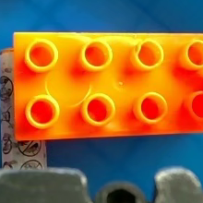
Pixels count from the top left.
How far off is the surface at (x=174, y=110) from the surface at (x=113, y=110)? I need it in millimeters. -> 19 mm
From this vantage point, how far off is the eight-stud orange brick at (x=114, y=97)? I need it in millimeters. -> 103 mm
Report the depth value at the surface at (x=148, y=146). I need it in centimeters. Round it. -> 12 cm
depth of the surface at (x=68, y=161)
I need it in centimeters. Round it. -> 12 cm
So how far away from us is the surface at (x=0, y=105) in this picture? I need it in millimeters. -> 116 mm
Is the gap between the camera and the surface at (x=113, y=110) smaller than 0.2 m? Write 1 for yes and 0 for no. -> 1
